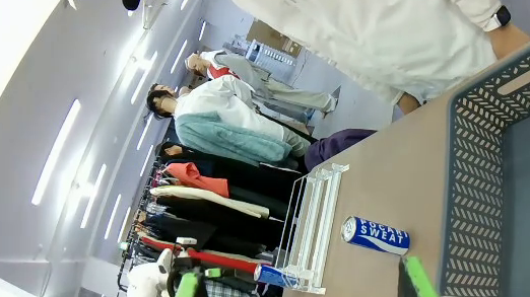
the upright blue can, width
=> roughly 5.0 centimetres
Which of the upright blue can and the grey lattice basket is the camera farther from?
=> The upright blue can is further.
Distance, the dispenser at (317, 219) to the upright blue can at (375, 233)?
=> Just about 48.7 centimetres.
